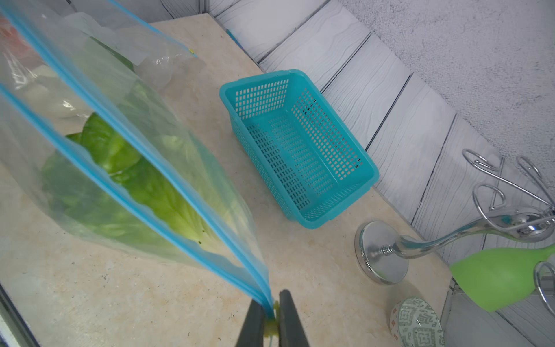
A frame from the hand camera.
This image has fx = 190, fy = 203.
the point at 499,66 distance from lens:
0.346 meters.
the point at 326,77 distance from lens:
0.526 meters.
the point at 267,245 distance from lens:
0.412 meters.
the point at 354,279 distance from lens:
0.435 meters.
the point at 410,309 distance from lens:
0.394 meters.
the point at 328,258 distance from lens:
0.439 meters.
